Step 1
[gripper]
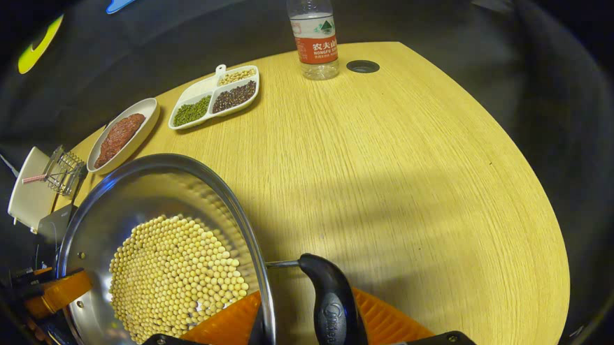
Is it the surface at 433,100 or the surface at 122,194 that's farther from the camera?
surface at 433,100
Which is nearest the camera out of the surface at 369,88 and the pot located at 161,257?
pot located at 161,257
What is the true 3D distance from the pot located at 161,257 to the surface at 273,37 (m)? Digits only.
0.471
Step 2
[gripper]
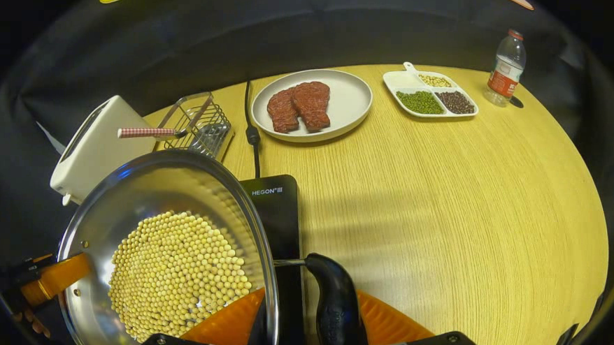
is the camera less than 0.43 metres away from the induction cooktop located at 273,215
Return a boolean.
true
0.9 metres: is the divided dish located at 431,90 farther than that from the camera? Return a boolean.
false
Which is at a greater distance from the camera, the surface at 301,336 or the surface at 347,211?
surface at 347,211
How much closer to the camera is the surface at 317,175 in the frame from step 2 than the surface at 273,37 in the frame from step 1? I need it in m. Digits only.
0.081
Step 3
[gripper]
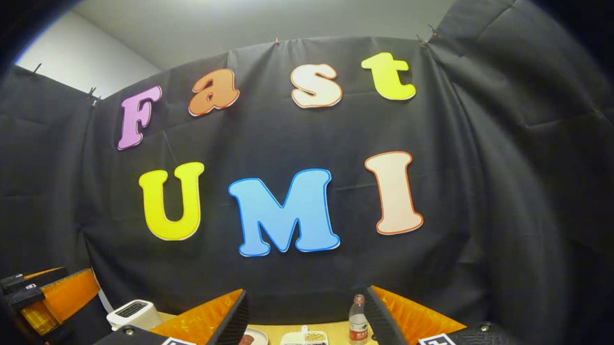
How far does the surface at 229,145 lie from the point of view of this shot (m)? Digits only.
0.794
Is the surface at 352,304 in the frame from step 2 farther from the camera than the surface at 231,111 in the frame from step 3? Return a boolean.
false
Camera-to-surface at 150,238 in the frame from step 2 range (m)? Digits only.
0.187
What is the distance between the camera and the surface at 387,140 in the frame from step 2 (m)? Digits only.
0.320
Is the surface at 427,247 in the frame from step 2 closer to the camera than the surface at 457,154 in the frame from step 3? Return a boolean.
true
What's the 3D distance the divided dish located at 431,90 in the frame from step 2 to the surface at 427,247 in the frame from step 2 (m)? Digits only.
0.319
